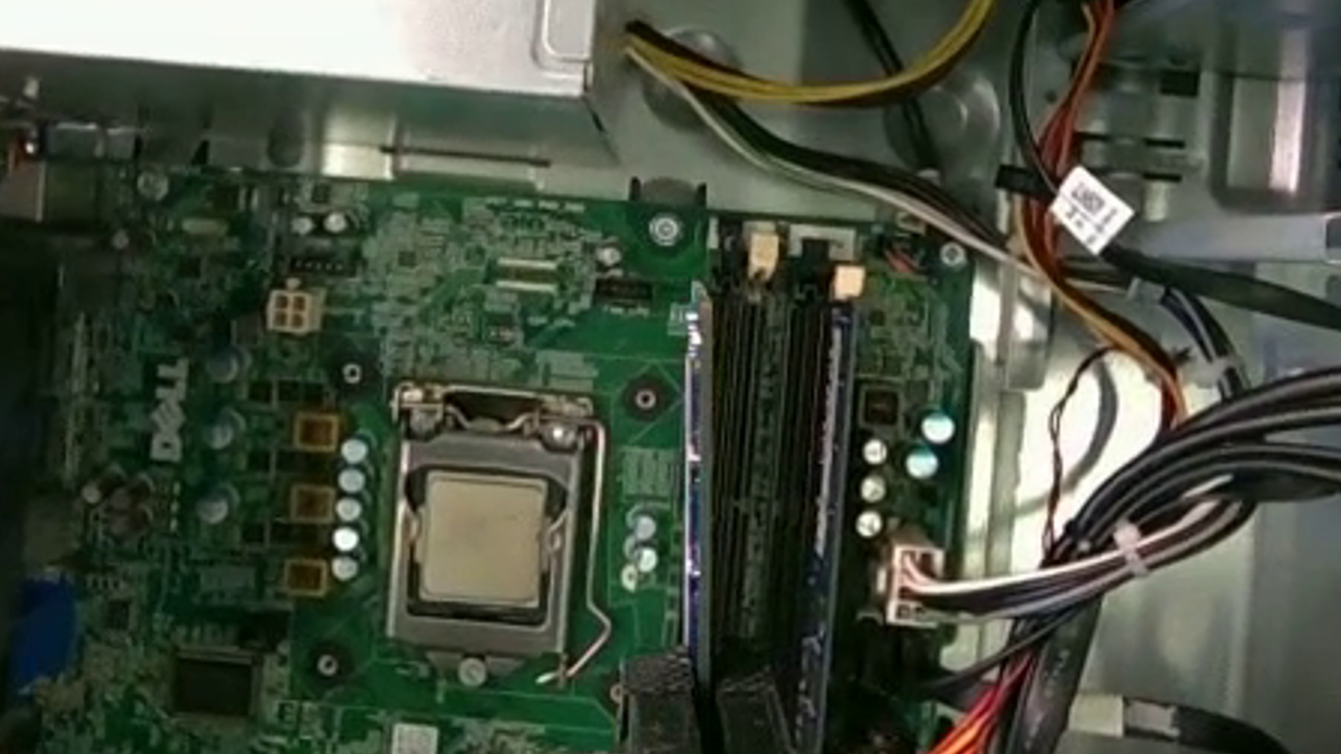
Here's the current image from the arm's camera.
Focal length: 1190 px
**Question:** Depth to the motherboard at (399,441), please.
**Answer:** Depth: 297 millimeters.

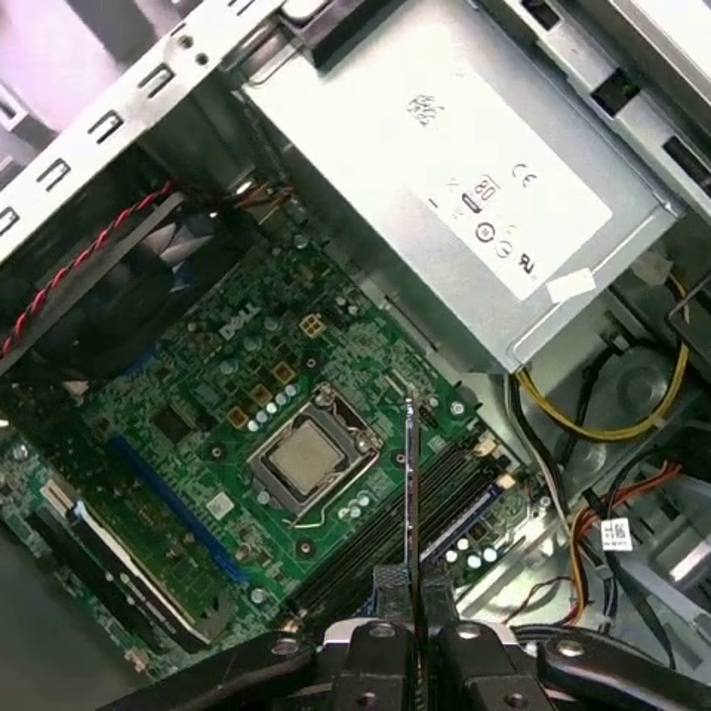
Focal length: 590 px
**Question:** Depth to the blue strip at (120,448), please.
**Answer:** Depth: 328 millimeters.

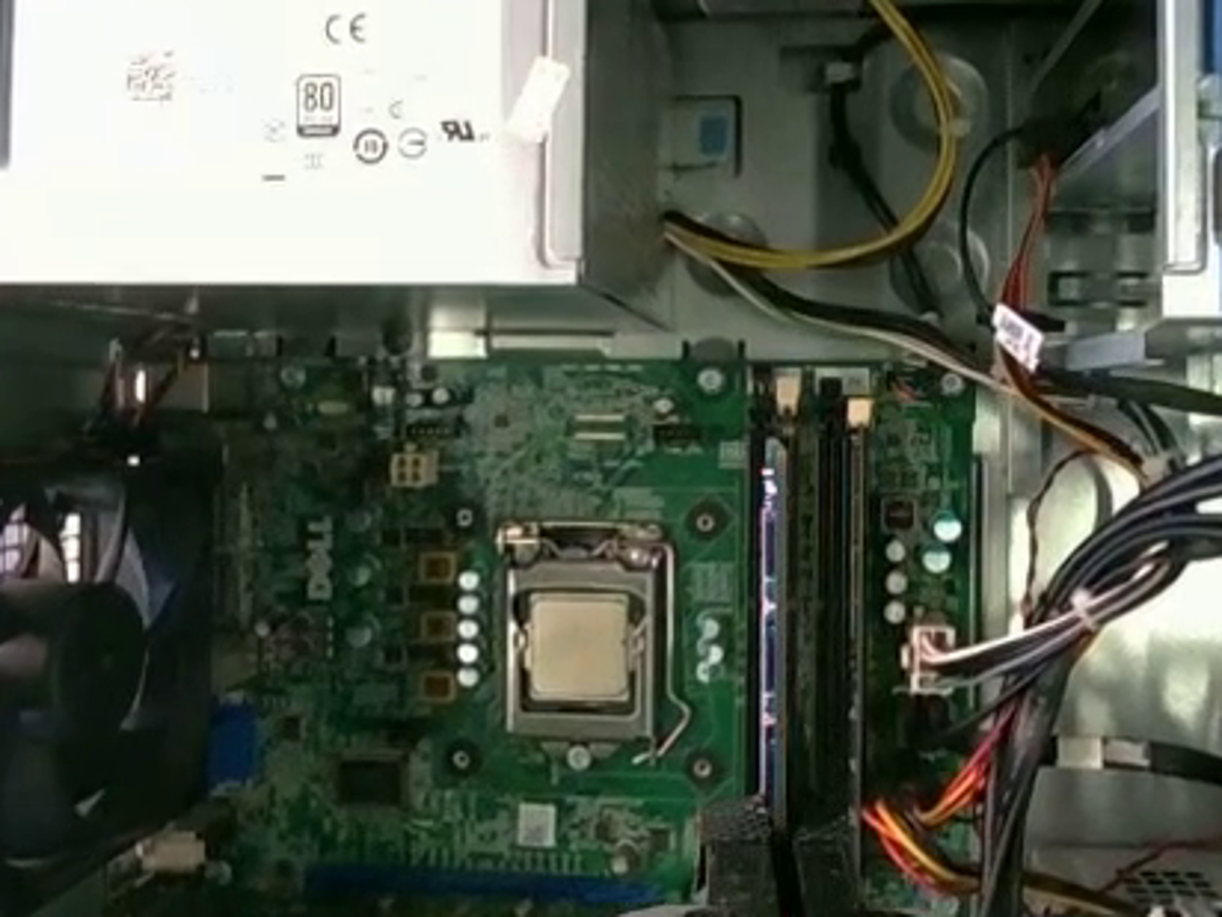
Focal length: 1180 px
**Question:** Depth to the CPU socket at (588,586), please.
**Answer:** Depth: 357 millimeters.

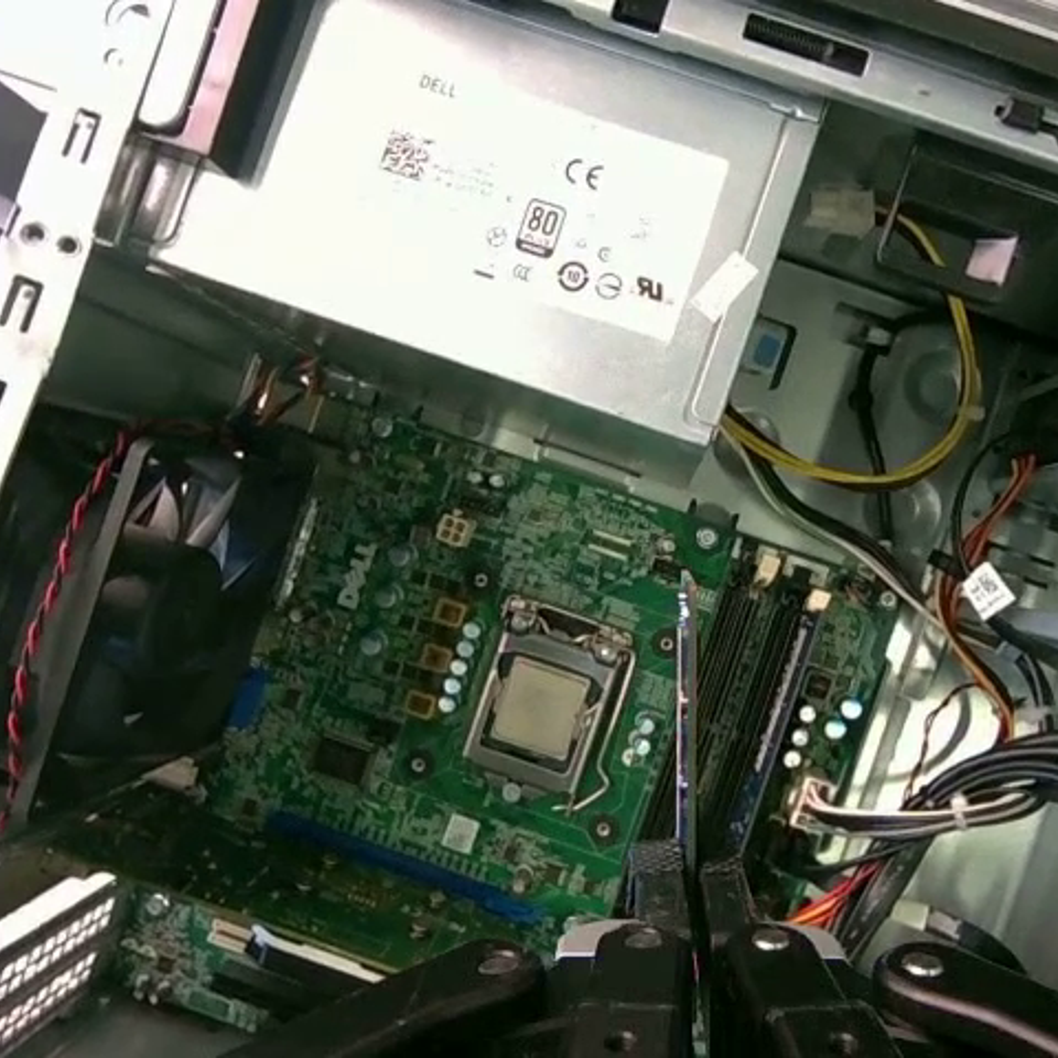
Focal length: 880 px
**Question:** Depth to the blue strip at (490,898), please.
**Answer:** Depth: 326 millimeters.

